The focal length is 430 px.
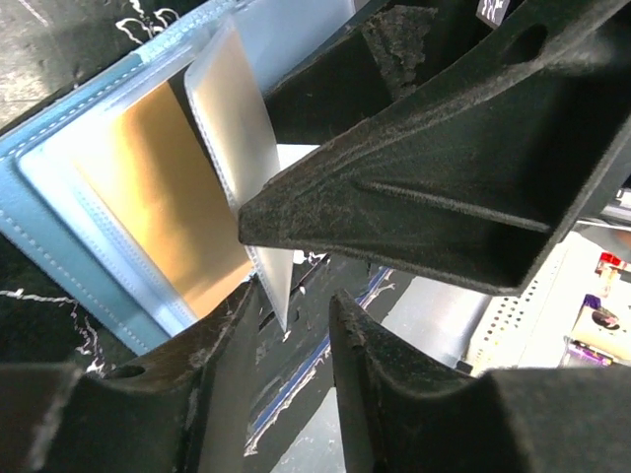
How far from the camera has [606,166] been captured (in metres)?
0.09

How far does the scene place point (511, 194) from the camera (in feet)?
0.37

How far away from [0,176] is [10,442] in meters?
0.10

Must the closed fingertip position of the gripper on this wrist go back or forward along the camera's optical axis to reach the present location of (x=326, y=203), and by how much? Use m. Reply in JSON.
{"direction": "back", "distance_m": 0.036}

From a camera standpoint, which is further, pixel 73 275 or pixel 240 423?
pixel 73 275

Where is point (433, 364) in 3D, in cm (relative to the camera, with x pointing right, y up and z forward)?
(2.2, -2.4, 8.1)

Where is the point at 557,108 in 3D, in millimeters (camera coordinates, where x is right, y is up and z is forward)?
(56, 29, 100)

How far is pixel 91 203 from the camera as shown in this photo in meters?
0.12

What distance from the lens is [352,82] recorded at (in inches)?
6.02

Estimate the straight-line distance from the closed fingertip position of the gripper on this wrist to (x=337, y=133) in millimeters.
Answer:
63

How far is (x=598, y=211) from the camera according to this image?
0.406ft

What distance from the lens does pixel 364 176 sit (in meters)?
0.11

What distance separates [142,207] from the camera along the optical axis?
13.1 centimetres

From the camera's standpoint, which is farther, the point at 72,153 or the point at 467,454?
the point at 72,153

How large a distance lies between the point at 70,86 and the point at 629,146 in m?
0.14

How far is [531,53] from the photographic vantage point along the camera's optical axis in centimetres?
8.5

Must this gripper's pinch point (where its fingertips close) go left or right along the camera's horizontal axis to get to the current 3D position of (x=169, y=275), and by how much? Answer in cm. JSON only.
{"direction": "left", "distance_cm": 4.3}

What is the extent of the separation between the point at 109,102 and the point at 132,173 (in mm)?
21

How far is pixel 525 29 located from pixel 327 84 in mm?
78

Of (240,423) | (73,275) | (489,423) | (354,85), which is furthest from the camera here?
(354,85)

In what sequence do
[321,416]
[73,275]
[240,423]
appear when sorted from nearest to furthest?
[240,423] < [73,275] < [321,416]

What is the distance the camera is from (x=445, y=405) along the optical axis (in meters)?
0.04

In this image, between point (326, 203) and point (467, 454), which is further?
point (326, 203)

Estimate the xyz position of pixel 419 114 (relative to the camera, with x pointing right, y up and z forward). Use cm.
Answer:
(2.3, 2.7, 9.5)

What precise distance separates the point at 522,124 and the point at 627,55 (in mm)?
23

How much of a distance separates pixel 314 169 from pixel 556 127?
0.06m

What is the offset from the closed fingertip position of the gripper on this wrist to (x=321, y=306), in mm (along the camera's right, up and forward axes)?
(12, -26, 126)
